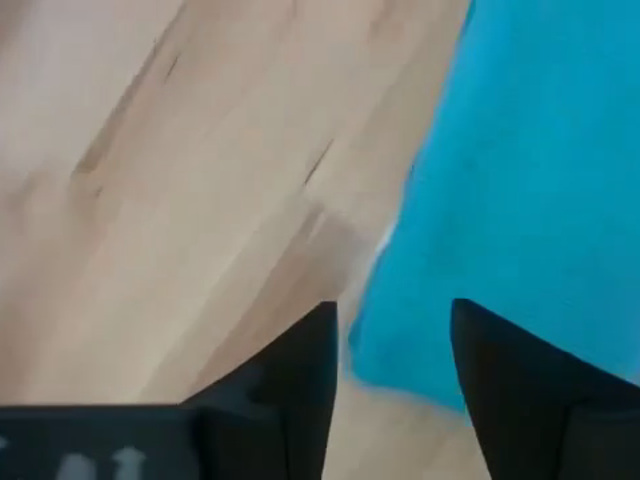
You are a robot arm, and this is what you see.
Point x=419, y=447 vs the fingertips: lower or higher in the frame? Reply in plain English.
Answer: In the frame, point x=419, y=447 appears lower than the fingertips.
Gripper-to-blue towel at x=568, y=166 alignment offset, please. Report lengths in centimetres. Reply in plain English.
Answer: To face the blue towel head-on, the hand should translate 6.7 cm to the right and 2.9 cm up.
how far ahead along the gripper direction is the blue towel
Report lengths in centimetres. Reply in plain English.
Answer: The remaining forward travel before the fingers are even with the blue towel is 5.8 cm.
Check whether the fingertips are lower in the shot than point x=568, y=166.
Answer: Yes.
